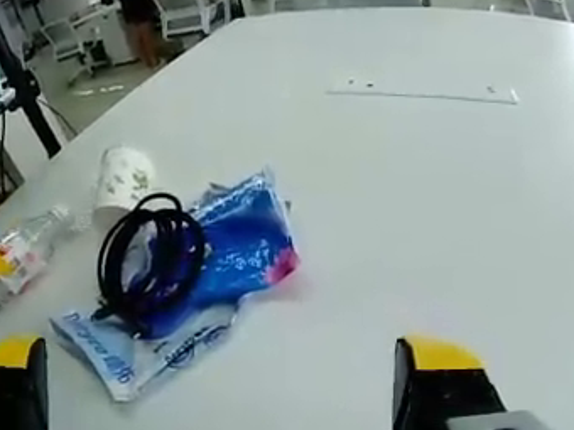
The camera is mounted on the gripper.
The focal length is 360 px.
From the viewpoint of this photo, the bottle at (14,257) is 28 centimeters away.
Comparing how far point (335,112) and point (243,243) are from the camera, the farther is point (335,112).
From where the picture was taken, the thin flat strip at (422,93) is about 48 centimeters away.
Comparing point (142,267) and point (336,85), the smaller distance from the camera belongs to point (142,267).
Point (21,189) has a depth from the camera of 47 centimeters.
